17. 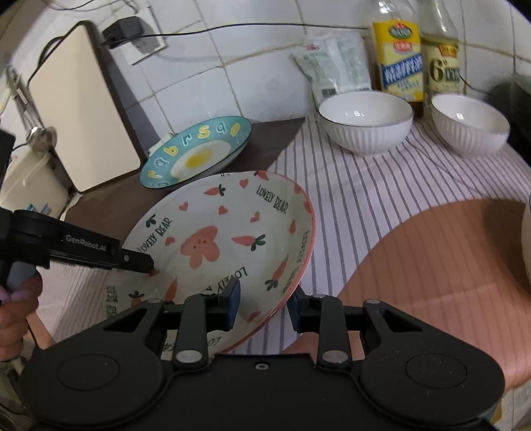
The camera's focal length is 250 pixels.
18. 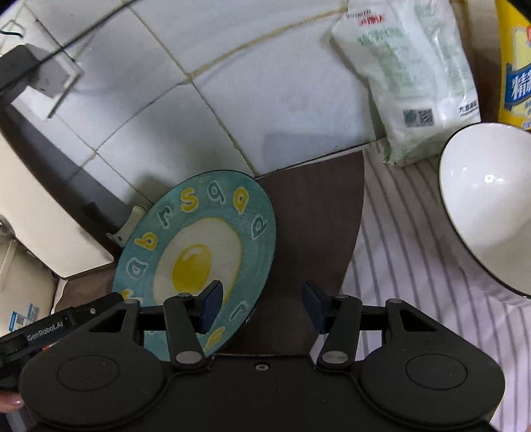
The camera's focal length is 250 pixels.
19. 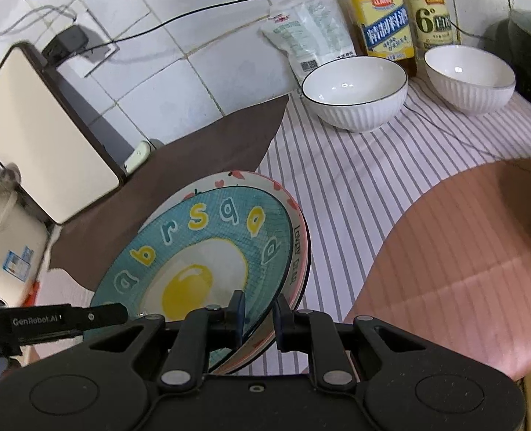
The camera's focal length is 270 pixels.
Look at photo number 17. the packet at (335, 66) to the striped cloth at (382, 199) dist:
23.4 centimeters
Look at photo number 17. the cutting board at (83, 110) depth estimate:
36.6 centimeters
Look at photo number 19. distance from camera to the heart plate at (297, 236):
16.6 centimeters
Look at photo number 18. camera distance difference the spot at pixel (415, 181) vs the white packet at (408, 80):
4.4 centimeters
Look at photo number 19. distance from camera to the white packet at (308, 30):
31.2 centimeters
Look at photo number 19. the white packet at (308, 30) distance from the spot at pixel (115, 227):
41.4 centimeters
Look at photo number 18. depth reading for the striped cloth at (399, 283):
14.3 centimeters
